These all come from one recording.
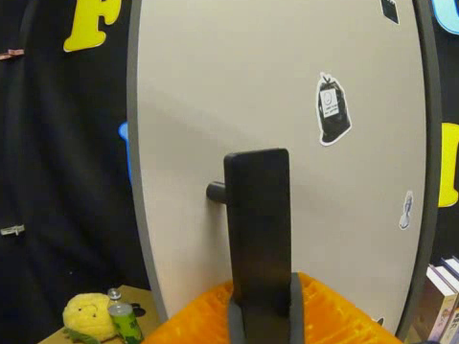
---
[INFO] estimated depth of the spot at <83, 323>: 60.8 cm
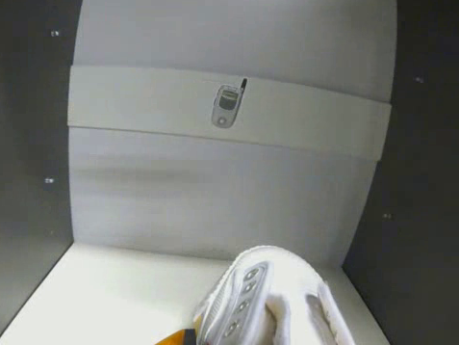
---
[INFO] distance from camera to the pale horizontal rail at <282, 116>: 31.0 cm
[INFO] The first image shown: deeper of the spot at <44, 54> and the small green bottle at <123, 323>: The spot at <44, 54>
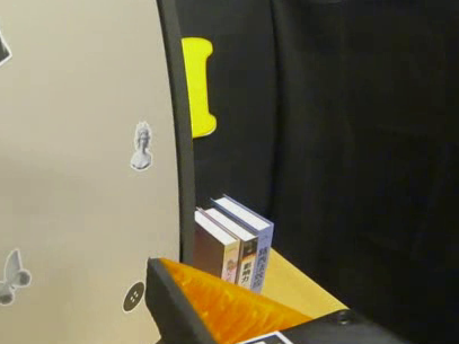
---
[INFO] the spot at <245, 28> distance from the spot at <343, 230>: 73.0 cm
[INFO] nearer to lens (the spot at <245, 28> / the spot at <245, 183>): The spot at <245, 28>
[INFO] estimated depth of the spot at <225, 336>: 10.6 cm
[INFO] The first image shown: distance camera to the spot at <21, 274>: 84.3 cm
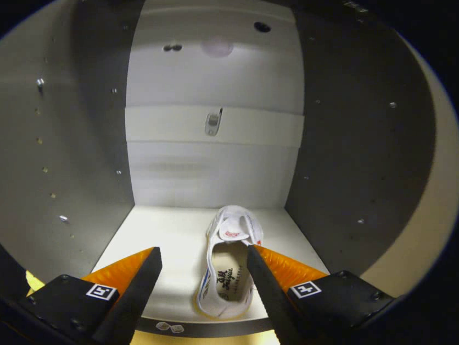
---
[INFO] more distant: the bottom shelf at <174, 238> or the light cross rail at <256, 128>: The light cross rail
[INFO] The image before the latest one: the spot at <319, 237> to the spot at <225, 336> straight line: 111.9 cm
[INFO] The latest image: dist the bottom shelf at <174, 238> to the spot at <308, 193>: 25.1 cm
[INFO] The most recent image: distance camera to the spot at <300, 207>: 32.7 cm
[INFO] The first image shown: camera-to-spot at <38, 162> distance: 88.4 cm
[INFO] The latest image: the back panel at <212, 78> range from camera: 27.9 cm
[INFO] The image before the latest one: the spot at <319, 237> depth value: 116.7 cm
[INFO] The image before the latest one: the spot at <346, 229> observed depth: 108.2 cm
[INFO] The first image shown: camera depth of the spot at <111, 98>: 84.6 cm
